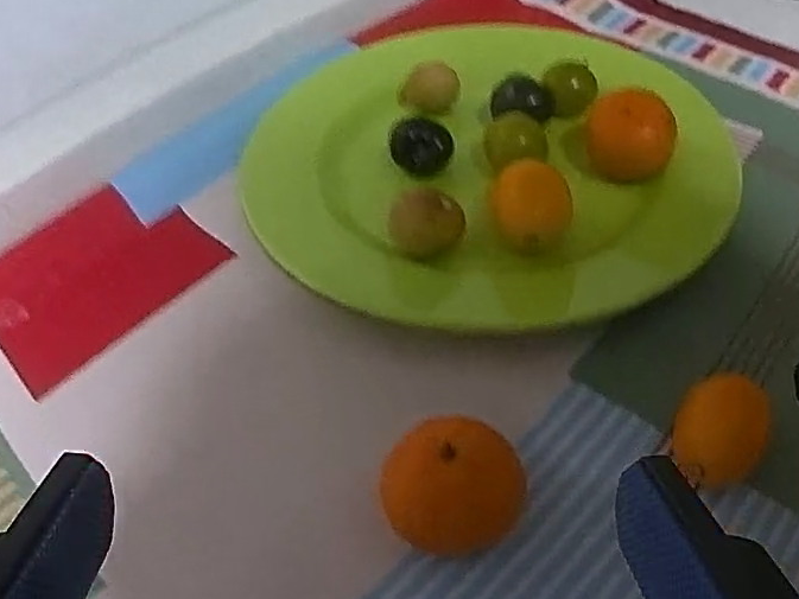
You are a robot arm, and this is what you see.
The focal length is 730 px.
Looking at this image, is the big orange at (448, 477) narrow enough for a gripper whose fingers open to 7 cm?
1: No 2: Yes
2
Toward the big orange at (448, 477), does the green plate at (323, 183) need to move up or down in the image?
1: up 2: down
2
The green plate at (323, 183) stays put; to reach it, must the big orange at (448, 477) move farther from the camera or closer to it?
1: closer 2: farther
2
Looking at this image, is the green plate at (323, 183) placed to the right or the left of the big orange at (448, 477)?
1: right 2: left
2
